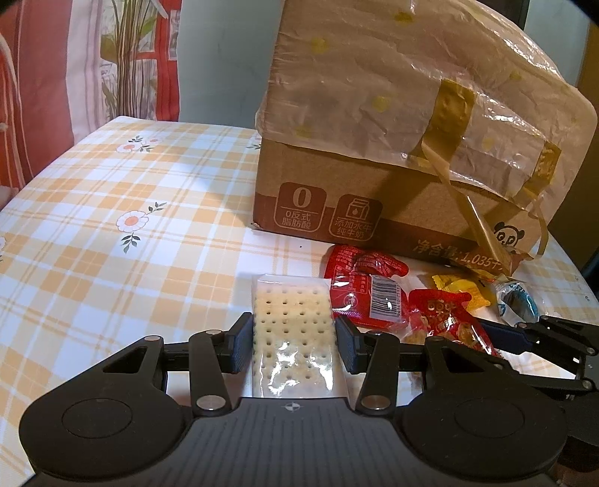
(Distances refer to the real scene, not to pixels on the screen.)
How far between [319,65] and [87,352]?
216mm

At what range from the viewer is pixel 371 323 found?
177mm

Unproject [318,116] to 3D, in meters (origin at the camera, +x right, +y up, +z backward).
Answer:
(0.016, 0.083, -0.156)

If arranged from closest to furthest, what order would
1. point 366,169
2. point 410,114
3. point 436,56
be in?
point 436,56 < point 410,114 < point 366,169

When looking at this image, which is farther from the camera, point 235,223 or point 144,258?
point 235,223

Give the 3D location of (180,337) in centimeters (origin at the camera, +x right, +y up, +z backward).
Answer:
(-6.6, -5.0, -14.9)

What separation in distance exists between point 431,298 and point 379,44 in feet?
0.574

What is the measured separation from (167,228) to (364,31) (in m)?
0.202

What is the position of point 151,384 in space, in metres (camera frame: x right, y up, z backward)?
(-0.038, -0.036, -0.063)

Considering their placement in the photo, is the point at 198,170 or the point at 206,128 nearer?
the point at 198,170

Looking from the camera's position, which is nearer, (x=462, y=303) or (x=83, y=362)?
(x=83, y=362)

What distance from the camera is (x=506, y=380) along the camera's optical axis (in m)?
0.057

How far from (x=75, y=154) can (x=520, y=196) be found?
52.0 centimetres

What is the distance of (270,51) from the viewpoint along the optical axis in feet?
3.261

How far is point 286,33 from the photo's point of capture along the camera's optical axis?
0.400 feet

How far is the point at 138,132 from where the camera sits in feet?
1.150

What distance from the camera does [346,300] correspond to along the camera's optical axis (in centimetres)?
18.6

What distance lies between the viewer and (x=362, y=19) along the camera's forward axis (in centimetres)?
10.9

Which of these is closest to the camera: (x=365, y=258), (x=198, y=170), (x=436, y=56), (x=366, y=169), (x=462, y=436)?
(x=462, y=436)

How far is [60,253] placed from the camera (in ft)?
0.557

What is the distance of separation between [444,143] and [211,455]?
198mm

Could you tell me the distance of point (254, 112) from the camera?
3.847ft

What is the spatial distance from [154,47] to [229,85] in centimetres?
59.1
